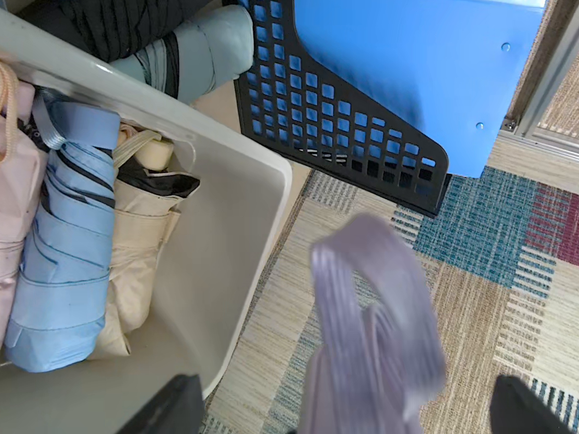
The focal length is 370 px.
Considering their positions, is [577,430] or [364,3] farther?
[577,430]

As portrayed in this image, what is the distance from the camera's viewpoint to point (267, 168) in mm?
336

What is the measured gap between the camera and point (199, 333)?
1.219 ft

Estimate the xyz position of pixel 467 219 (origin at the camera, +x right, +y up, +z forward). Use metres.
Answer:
(0.352, -0.004, 0.683)

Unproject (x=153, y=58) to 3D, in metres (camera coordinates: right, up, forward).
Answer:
(-0.109, 0.123, 0.314)

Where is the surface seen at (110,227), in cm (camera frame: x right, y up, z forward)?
(-11.5, -0.5, 26.7)

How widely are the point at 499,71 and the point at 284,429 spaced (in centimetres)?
62.8

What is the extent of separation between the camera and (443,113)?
1.275 ft

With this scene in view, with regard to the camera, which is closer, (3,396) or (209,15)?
(3,396)

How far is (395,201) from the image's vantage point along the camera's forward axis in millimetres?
427

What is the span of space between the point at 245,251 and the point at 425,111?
24.4cm

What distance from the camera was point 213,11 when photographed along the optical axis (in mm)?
360

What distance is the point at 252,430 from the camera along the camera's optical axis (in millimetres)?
694

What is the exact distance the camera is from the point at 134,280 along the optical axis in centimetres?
34.6

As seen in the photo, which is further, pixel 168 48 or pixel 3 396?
pixel 168 48

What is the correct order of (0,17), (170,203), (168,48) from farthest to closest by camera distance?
1. (170,203)
2. (168,48)
3. (0,17)

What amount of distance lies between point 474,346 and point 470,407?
8.9 cm

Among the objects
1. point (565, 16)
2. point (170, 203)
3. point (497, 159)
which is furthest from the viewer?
point (497, 159)

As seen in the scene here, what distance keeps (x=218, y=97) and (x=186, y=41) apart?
0.111 meters

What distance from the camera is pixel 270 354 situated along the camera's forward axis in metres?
0.725

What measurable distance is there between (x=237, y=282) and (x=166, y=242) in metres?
0.082

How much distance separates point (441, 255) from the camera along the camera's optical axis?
67.9cm

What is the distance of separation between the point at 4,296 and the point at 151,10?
0.204 metres
